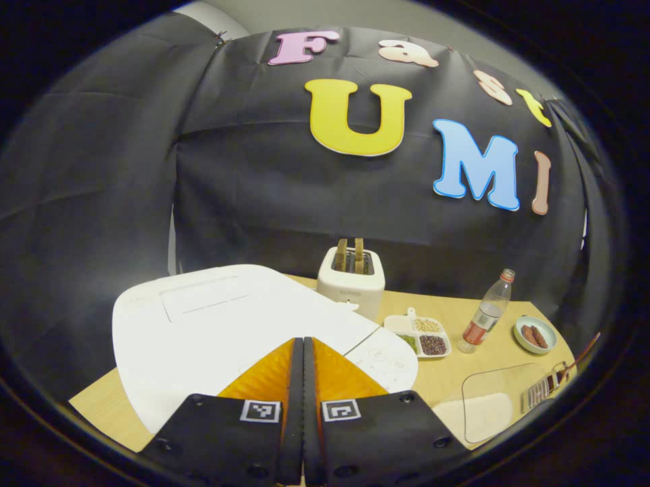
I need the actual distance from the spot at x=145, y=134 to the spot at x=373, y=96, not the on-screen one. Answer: 0.824 meters.
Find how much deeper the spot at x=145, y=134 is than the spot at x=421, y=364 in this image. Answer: 0.116 meters.
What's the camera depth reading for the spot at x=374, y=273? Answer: 0.453 meters.
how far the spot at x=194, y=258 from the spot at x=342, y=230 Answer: 0.625 meters.
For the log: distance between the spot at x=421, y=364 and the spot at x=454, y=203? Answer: 0.543 meters.
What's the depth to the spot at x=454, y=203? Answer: 0.605 meters.
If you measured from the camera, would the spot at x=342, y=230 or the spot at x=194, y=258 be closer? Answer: The spot at x=342, y=230.
